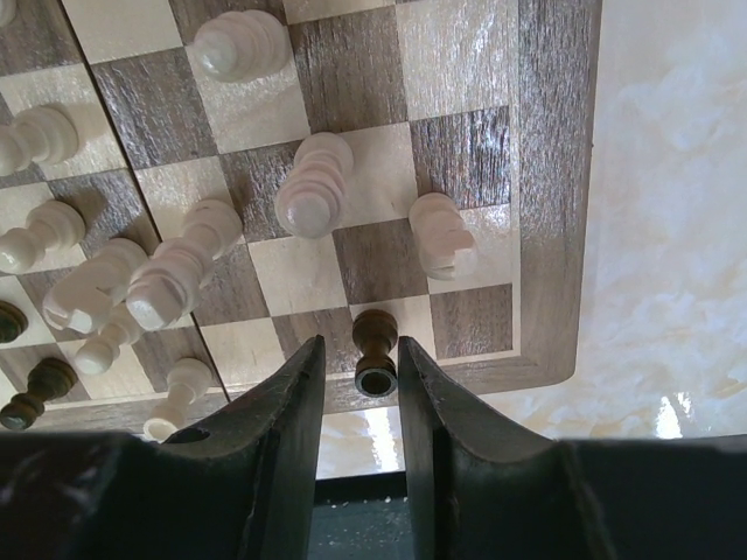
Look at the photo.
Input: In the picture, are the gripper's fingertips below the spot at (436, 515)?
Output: no
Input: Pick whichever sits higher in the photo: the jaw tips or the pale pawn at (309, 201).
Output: the pale pawn at (309, 201)
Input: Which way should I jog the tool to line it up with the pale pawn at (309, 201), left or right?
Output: left
